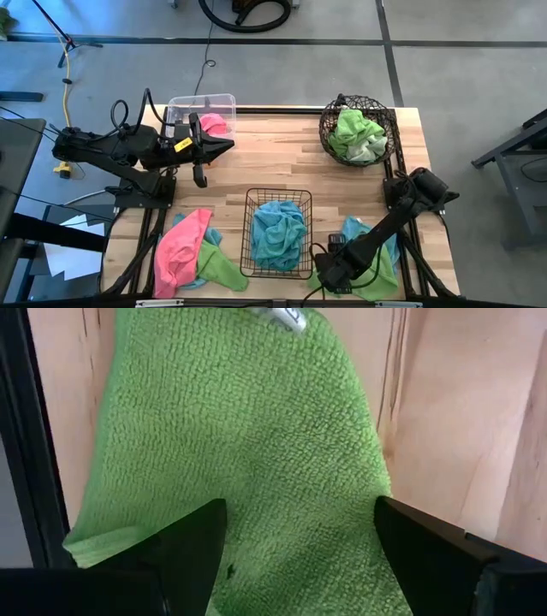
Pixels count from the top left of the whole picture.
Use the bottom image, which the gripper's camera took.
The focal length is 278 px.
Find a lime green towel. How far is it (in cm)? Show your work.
Pixel: (249, 436)
Opposite edges: (91, 462), (384, 462)
Size in pixels = 384 - 91 = 293 px
Physical size ≈ 11.2 cm
Depth = focal length * physical size / size in pixels = 278 * 11.2 / 293 = 10.6 cm
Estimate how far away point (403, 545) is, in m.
0.09
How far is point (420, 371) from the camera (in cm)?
9.4
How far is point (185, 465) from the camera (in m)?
0.10
